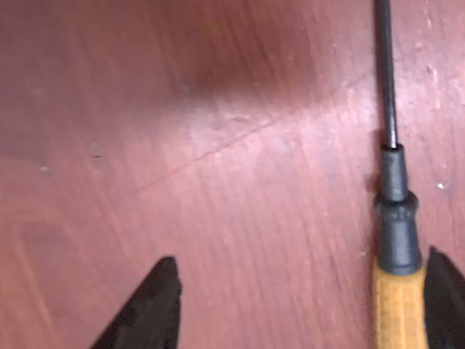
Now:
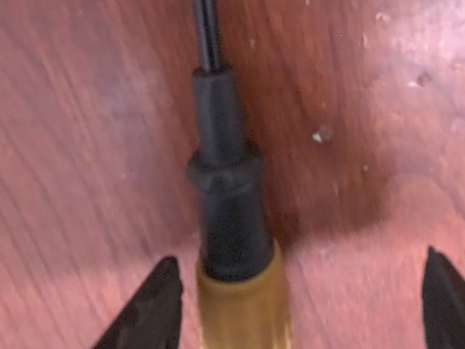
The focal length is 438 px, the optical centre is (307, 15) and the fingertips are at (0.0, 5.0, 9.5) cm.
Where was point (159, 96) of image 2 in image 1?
[352, 163]
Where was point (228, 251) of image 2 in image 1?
[400, 257]
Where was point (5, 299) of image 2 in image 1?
[240, 300]
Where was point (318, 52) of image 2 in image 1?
[442, 135]
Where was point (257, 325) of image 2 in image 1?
[416, 304]
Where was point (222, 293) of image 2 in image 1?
[395, 283]
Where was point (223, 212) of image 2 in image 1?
[398, 232]
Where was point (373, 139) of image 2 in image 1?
out of view
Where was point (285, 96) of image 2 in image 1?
[424, 161]
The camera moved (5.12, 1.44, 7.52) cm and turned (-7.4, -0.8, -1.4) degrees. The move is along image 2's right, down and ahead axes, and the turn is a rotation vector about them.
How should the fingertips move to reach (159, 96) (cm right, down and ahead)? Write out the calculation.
Same point in image 1: (352, 163)
Lens distortion: small
Without the rotation = (352, 163) rotated by (7.4, 0.8, 1.4) degrees = (354, 104)
Disparity in x = 354 - 159 = 195 px
Pixels from centre = 354 - 307 = 47 px
Depth = (focal length * move right - pixels from centre * move ahead) / disparity = (438 * 5.12 - 47 * 7.52) / 195 = (2242.56 - 353.44) / 195 = 1889.12 / 195 = 9.7 cm
Right of the camera = (x - centre x) * depth / focal length = (159 - 307) * 9.7 / 438 = -3.3 cm
Down from the camera = (y - centre y) * depth / focal length = (96 - 15) * 9.7 / 438 = 1.8 cm
Offset = (right, down, depth) - fingertips = (-3.3, 1.8, 9.7) - (0.0, 5.0, 9.5) = (-3.3, -3.2, 0.2) cm
If I closed now, would that point be between the fingertips? no
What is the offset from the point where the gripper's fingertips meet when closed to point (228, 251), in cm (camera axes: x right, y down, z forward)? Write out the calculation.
Same point in image 1: (400, 257)
Lens distortion: small
Without the rotation = (400, 257) rotated by (7.4, 0.8, 1.4) degrees = (396, 190)
Disparity in x = 396 - 228 = 168 px
Pixels from centre = 396 - 307 = 89 px
Depth = (focal length * move right - pixels from centre * move ahead) / disparity = (438 * 5.12 - 89 * 7.52) / 168 = (2242.56 - 669.28) / 168 = 1573.28 / 168 = 9.4 cm
Right of the camera ≈ -1.7 cm
Down from the camera ≈ 4.7 cm
Offset = (right, down, depth) - fingertips = (-1.7, 4.7, 9.4) - (0.0, 5.0, 9.5) = (-1.7, -0.3, -0.1) cm
If I closed now, would that point be between the fingertips? yes
